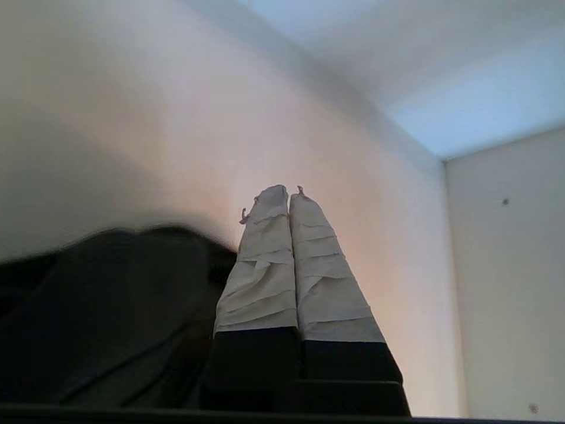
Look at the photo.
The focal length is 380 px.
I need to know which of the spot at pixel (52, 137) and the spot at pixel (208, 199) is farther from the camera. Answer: the spot at pixel (208, 199)
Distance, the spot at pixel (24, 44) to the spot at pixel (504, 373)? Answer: 74.6 cm
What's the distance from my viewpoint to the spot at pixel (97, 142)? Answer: 28.8 cm
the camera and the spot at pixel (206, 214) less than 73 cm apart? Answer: yep
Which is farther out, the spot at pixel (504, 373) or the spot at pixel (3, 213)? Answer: the spot at pixel (504, 373)
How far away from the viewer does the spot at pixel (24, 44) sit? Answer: 26.6 cm
